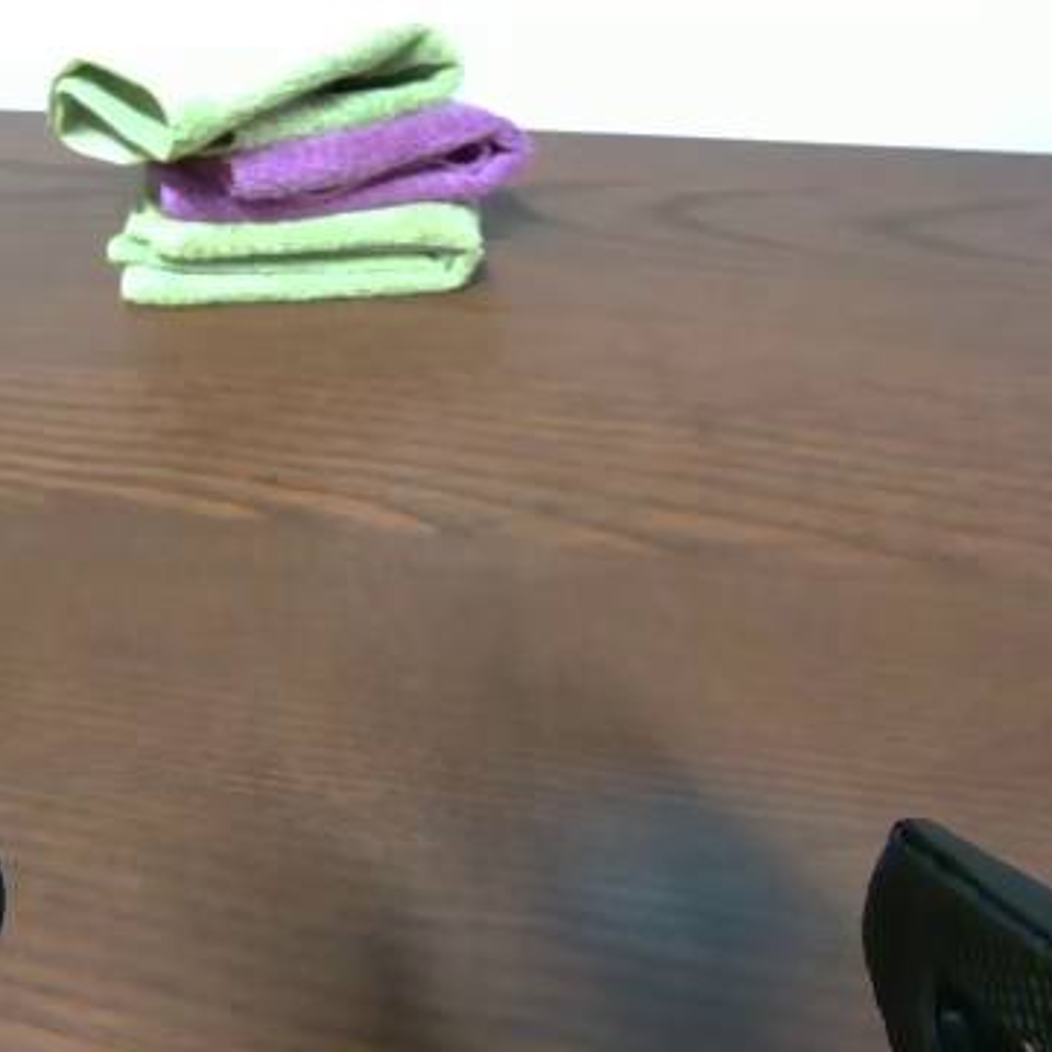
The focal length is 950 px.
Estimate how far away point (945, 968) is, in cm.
8.2
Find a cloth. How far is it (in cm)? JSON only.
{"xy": [162, 103], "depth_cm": 34.9}
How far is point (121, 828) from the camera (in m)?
0.248
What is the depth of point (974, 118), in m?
0.555
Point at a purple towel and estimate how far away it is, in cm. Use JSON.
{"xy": [439, 156], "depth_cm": 42.0}
